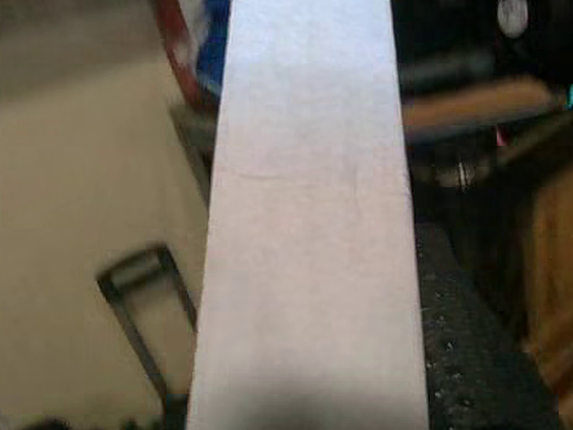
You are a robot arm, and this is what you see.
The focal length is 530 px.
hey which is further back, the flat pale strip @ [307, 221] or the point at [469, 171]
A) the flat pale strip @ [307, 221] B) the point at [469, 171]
B
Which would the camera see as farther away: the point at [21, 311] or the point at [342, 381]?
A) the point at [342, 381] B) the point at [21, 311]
B
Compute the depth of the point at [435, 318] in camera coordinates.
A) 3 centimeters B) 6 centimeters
B
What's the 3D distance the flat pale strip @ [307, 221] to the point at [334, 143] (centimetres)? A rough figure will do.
1 centimeter
